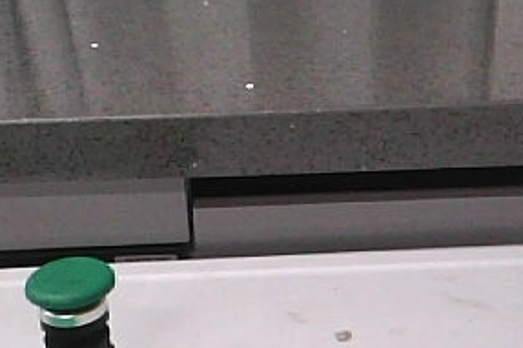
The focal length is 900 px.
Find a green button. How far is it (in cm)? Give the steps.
Location: (68, 283)
Endpoints: (26, 285), (113, 285)
Size in the image = 113 - 26 = 87 px
Real size ≈ 3.7 cm
Distance from the camera = focal length * real size / size in the image = 900 * 3.7 / 87 = 38.3 cm
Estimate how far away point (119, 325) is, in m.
0.493
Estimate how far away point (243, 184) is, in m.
0.551
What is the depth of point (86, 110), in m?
0.528
